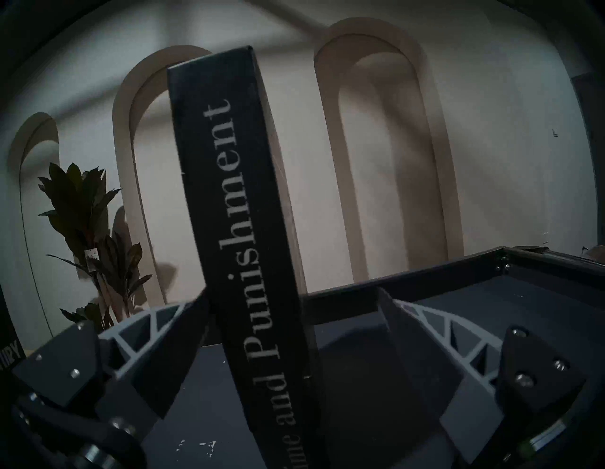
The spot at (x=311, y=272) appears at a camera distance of 1386 mm.
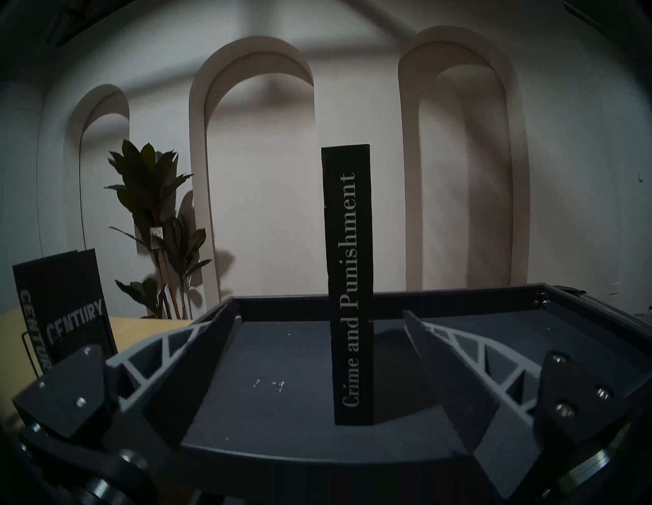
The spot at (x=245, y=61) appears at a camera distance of 1542 mm.
